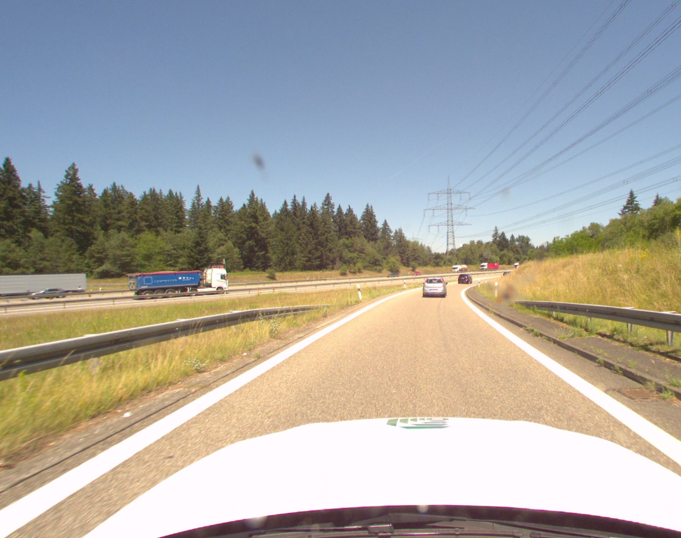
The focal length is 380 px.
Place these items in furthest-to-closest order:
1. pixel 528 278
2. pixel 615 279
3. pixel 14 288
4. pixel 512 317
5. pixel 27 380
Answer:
1. pixel 14 288
2. pixel 528 278
3. pixel 615 279
4. pixel 512 317
5. pixel 27 380

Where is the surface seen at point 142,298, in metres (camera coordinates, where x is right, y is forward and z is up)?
(-21.90, 48.83, -3.37)

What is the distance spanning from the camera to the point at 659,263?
12057mm

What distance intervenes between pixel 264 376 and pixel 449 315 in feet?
32.2

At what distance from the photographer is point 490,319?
41.9ft

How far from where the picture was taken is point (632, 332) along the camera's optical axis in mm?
7049

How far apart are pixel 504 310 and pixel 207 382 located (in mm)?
12342

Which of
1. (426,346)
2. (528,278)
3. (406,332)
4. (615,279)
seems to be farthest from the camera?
(528,278)

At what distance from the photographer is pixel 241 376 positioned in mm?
6346

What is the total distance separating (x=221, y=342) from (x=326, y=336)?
2.77 meters

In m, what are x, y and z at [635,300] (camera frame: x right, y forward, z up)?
(9.44, 10.68, -1.00)

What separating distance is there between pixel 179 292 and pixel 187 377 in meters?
53.9

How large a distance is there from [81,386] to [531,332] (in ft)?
30.4

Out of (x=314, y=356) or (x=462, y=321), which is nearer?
(x=314, y=356)

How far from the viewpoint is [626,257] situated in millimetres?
14724

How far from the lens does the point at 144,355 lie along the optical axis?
22.7 feet

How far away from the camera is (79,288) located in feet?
238

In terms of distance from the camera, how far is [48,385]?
5116 mm

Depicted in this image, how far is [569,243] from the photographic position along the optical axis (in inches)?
1789

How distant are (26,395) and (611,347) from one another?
28.3 ft

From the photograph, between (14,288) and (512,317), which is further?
(14,288)

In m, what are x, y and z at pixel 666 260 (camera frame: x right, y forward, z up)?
(11.72, 11.81, 0.33)

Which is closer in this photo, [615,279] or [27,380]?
[27,380]
